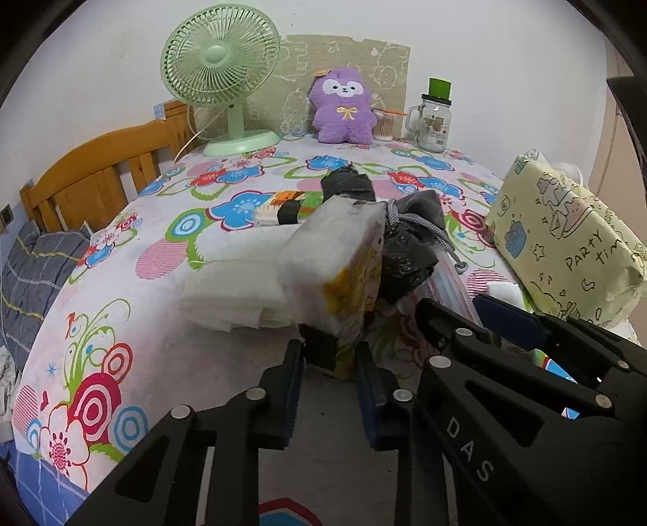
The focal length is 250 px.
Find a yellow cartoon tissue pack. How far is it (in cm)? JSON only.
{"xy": [331, 261], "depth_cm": 7.6}
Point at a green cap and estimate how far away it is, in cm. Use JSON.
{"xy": [439, 88], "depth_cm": 38.1}
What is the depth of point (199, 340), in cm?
13.4
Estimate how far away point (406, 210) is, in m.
0.163
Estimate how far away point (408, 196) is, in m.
0.167
